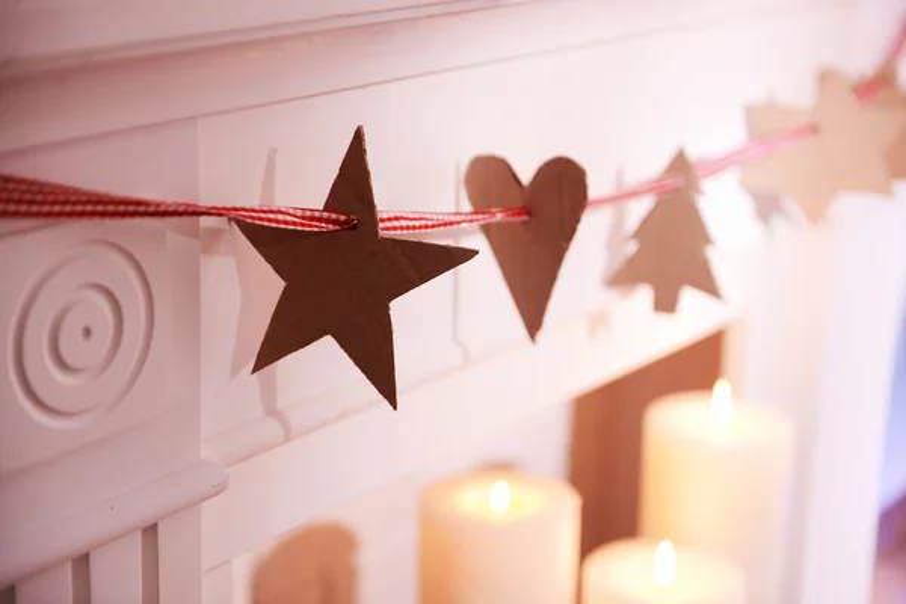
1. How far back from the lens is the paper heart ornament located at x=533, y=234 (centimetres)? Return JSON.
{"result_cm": 87.5}
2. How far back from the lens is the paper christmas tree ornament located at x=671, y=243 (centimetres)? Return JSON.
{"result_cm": 97.2}
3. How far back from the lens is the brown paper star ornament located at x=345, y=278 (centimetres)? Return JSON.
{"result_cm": 76.8}
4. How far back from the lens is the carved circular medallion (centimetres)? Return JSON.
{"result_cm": 72.3}
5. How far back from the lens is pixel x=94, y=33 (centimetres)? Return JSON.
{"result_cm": 67.2}
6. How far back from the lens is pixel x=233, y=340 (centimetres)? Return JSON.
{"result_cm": 79.3}
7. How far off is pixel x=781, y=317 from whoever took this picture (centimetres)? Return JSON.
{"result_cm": 120.4}
